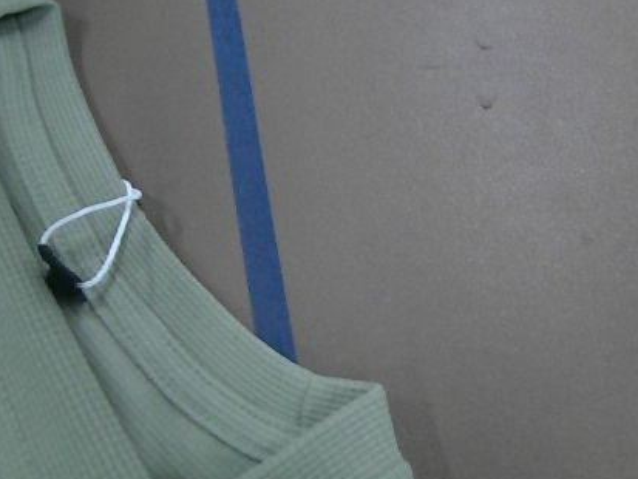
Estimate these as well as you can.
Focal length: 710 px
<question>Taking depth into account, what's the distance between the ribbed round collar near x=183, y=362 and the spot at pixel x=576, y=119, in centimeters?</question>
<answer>Roughly 13.3 cm</answer>
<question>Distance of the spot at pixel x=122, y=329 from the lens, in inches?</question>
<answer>Roughly 7.8 in</answer>
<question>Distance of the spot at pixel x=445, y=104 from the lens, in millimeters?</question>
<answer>Roughly 215 mm</answer>
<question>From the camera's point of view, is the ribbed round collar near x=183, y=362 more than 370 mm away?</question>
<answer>No</answer>
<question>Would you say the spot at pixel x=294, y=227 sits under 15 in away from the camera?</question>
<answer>Yes</answer>
